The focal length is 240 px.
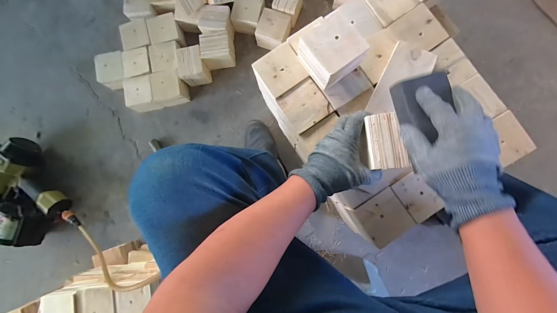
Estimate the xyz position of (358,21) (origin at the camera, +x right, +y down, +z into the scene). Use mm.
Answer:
(172, -291, 526)

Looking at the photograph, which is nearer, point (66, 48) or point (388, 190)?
point (388, 190)

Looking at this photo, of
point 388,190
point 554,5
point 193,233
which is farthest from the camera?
point 554,5

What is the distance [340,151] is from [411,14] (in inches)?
13.99

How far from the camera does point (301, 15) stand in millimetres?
865

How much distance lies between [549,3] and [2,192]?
1.946 m

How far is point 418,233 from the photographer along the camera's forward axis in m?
0.768

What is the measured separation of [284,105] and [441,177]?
1.029ft

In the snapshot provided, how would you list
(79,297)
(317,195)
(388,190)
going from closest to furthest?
1. (317,195)
2. (388,190)
3. (79,297)

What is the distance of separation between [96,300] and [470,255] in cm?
73.4

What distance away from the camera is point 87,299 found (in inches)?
21.79

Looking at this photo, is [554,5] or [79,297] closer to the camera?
[79,297]

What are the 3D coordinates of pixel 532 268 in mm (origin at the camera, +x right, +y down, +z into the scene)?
(272, 120, 261)

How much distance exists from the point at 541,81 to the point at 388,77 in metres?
0.673

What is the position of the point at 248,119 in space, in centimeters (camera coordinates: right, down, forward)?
(-10.3, -12.7, 83.6)

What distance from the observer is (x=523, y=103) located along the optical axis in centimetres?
78.5

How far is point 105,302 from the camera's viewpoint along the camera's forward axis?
560 millimetres

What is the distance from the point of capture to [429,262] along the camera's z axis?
760mm

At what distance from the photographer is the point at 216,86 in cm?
86.4

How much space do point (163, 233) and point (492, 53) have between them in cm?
102.8

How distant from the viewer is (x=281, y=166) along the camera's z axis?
0.726 m

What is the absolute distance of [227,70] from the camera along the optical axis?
0.865m

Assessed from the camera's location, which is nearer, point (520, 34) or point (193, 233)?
point (193, 233)
